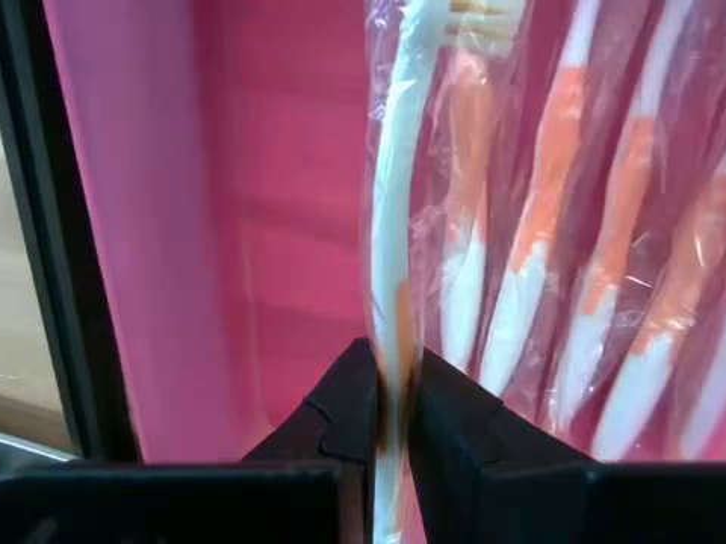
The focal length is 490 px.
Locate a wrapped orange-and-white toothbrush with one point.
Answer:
(395, 227)

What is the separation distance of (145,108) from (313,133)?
0.05 m

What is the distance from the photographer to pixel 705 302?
0.500 ft

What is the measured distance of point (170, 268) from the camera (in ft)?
0.51

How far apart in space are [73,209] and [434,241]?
138 millimetres

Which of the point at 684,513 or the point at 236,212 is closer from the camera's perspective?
the point at 684,513

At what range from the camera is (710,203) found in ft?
0.46

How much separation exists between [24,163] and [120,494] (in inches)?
7.25

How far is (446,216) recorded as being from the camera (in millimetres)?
152

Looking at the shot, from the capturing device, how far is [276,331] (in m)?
0.20

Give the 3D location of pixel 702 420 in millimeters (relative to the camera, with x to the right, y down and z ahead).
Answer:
(112, 49, 165)

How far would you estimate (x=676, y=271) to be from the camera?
151 mm

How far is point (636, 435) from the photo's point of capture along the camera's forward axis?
6.95 inches

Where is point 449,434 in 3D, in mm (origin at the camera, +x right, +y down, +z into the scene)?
(12, 23, 69)

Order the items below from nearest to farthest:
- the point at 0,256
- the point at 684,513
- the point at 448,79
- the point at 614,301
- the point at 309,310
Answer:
the point at 684,513 < the point at 448,79 < the point at 614,301 < the point at 309,310 < the point at 0,256

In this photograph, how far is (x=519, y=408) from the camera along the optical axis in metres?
0.18

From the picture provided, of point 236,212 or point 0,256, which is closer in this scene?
point 236,212

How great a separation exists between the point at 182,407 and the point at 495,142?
0.14 m
